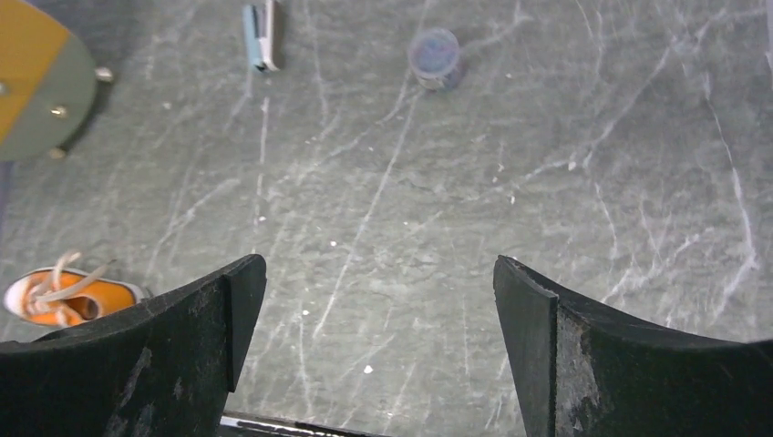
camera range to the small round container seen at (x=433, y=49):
461 millimetres
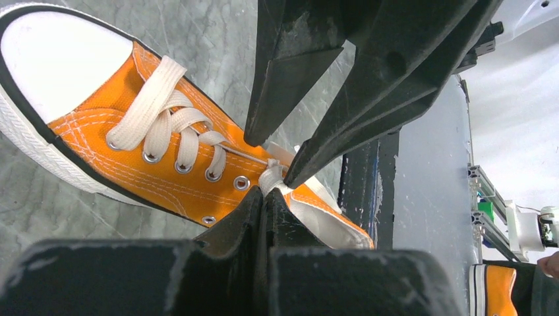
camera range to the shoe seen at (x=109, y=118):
129 millimetres
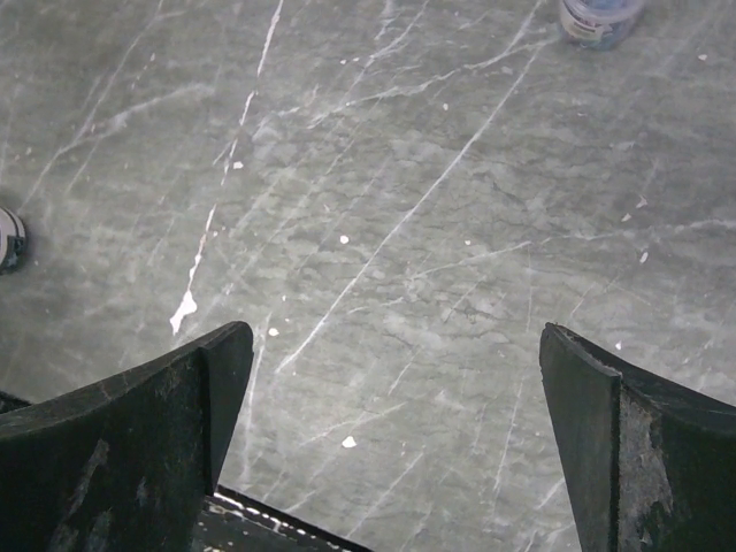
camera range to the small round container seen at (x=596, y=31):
345 millimetres
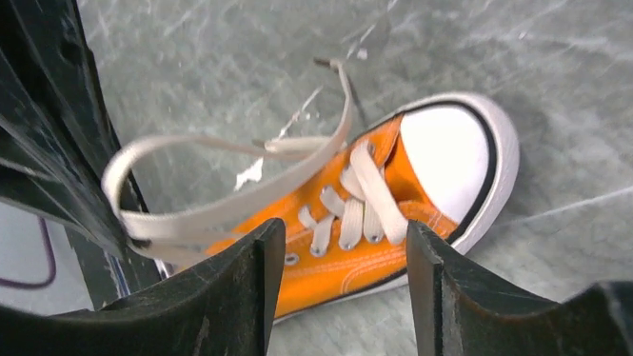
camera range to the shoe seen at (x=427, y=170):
206 millimetres
